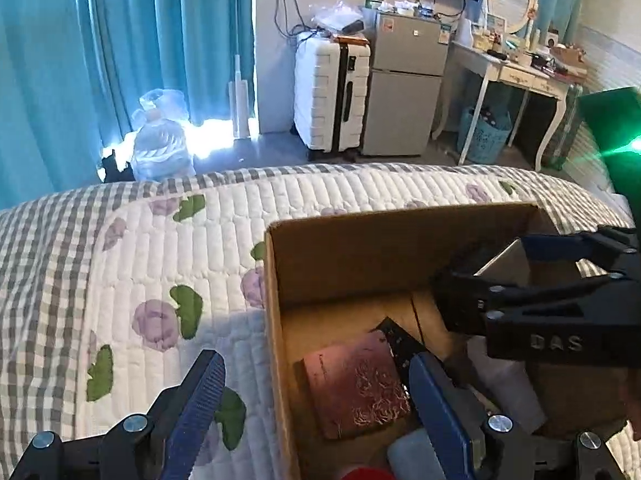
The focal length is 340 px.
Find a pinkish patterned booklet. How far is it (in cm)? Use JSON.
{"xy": [356, 388], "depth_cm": 23.3}
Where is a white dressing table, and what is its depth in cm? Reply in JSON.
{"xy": [521, 69], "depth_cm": 132.6}
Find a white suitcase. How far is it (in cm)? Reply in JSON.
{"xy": [328, 97], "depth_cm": 142.8}
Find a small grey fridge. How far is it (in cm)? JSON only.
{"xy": [405, 86], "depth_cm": 146.2}
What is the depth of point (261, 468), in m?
0.206
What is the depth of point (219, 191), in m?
0.357
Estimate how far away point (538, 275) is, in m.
0.231
